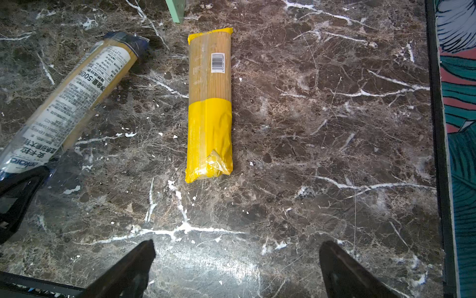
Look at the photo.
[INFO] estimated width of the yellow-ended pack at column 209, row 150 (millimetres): 75
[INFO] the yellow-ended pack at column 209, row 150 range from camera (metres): 0.269
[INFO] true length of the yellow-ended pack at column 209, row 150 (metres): 0.256
